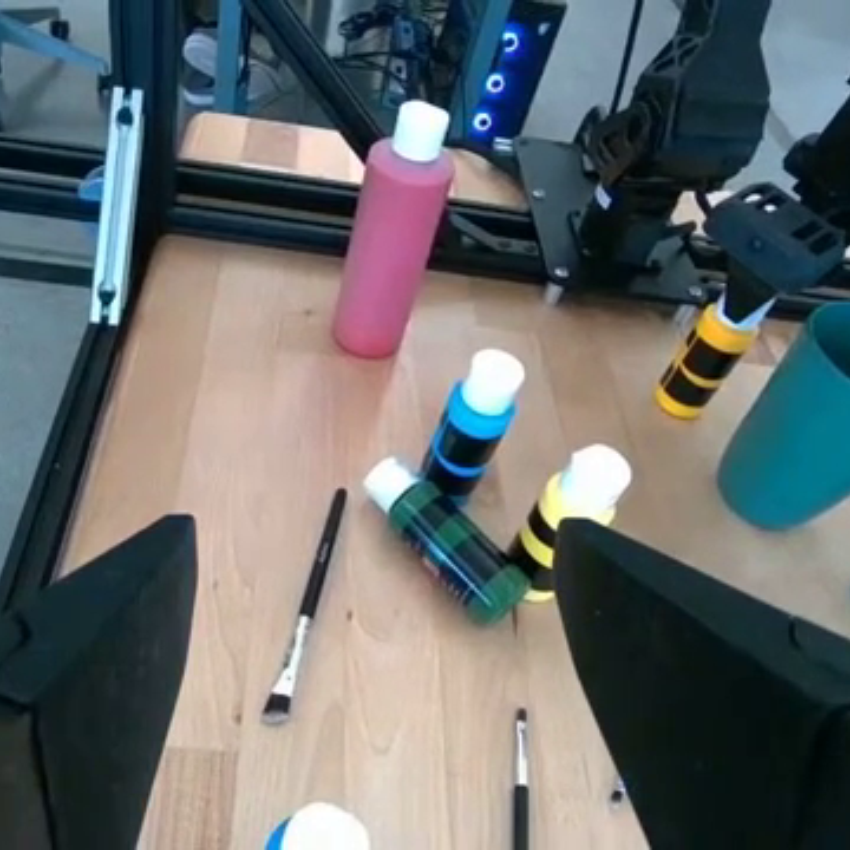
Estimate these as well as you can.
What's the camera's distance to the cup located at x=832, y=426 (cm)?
Looks like 39.2 centimeters.
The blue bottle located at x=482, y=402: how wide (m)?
My estimate is 0.032 meters.
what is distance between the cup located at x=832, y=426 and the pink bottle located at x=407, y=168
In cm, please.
The distance is about 25.9 centimeters.
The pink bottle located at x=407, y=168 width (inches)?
Somewhere near 1.9 inches.
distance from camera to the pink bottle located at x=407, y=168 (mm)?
The pink bottle located at x=407, y=168 sits about 418 millimeters away.
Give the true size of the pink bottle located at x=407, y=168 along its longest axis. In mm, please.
Approximately 163 millimeters.
